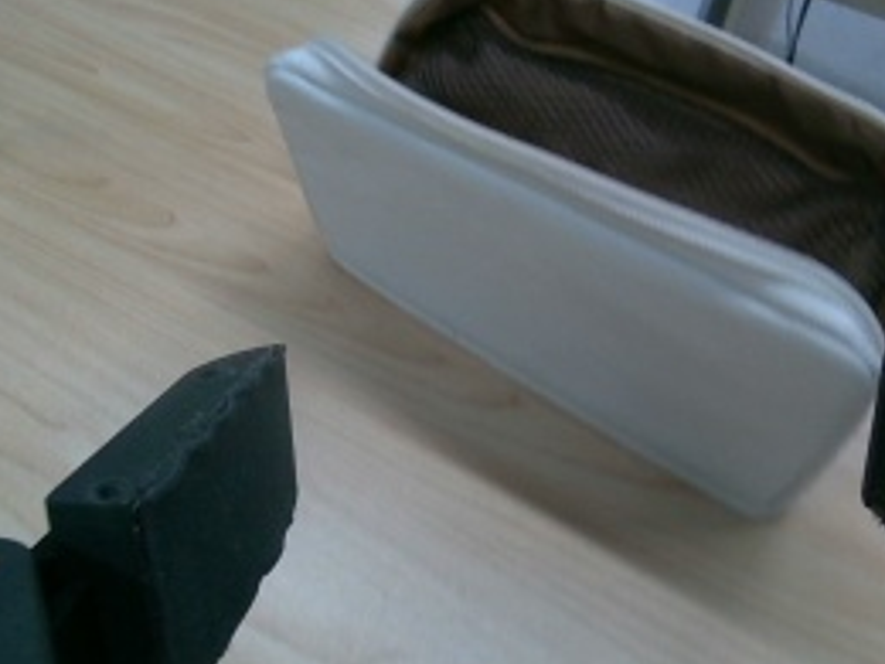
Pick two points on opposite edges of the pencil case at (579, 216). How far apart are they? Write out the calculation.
Real size ≈ 13.4 cm
Edges: (493, 363), (695, 20)
Apparent size = √((695 − 493)² + (363 − 20)²) = 398 px
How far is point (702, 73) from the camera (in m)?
0.242
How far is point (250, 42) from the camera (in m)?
0.415
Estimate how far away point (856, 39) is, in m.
2.036
